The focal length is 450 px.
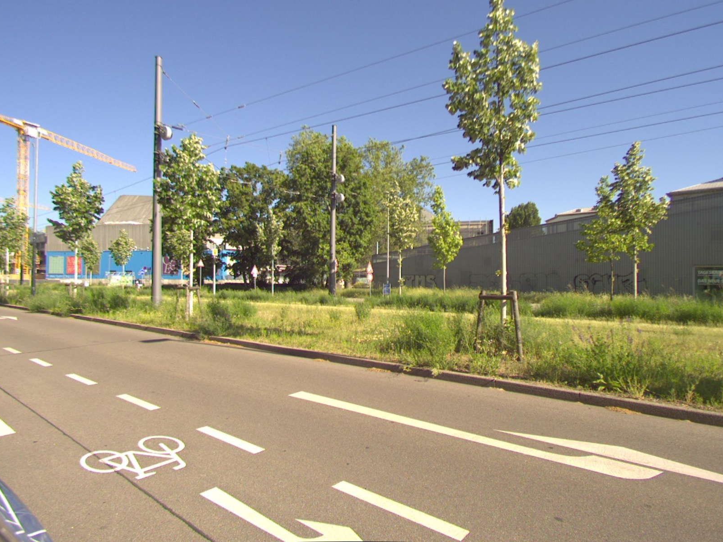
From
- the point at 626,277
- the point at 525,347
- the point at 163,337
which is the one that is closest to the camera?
the point at 525,347

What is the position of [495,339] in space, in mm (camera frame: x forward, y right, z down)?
(7286, 2157, 1075)

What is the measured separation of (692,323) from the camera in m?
12.9

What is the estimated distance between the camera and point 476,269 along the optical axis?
41.7 meters

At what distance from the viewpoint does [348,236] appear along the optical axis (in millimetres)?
47516

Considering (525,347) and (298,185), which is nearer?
(525,347)

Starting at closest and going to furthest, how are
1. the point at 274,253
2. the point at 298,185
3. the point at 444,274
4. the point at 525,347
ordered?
1. the point at 525,347
2. the point at 274,253
3. the point at 444,274
4. the point at 298,185

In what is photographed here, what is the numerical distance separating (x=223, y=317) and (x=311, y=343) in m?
3.73

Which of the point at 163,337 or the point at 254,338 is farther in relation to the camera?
the point at 163,337

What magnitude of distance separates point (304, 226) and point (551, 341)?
146ft

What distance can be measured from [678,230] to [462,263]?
17.0m

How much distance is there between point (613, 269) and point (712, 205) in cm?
821

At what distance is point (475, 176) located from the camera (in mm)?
7626

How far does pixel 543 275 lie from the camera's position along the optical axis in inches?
1472

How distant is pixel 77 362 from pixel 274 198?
53.2 meters

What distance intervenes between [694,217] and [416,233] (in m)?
21.6

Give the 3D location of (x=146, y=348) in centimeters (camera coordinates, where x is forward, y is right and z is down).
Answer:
(934, -446, 157)

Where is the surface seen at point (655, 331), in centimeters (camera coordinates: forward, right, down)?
(1115, 723, 144)

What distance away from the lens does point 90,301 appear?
716 inches

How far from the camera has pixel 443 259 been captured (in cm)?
3641

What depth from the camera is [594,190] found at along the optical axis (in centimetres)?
2948

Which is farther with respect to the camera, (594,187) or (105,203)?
(594,187)

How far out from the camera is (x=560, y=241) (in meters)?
36.5
